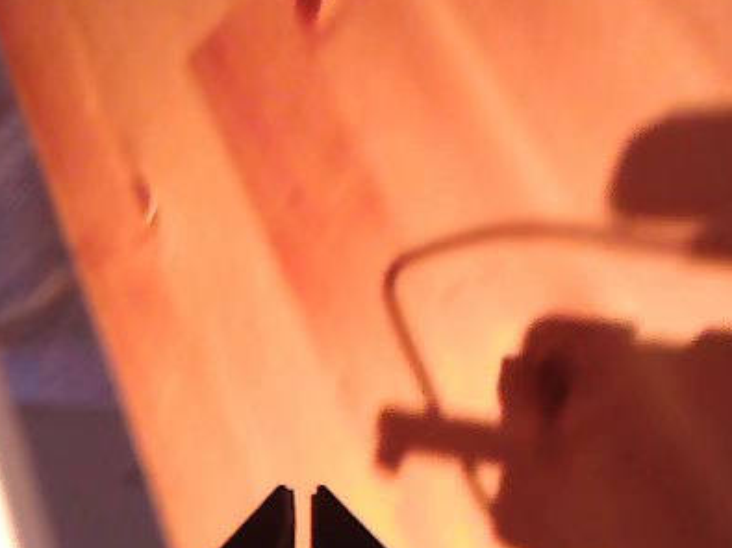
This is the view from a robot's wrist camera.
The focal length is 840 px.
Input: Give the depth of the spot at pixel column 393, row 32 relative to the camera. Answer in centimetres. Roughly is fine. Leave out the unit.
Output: 29
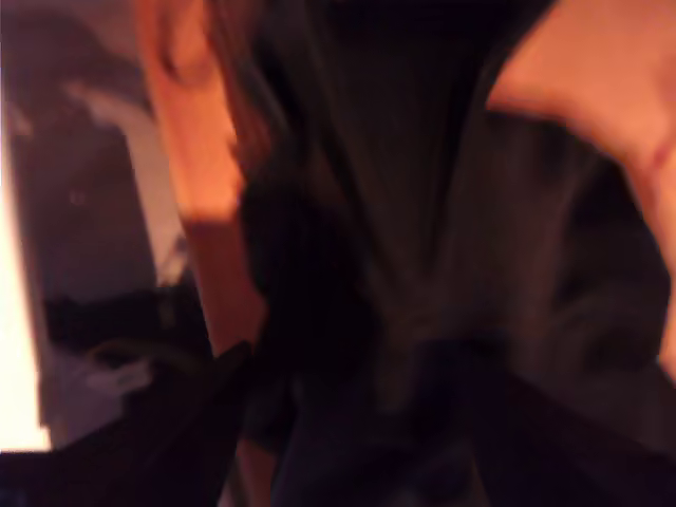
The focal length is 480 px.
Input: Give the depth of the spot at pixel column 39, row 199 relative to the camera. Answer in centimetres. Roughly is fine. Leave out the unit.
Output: 26
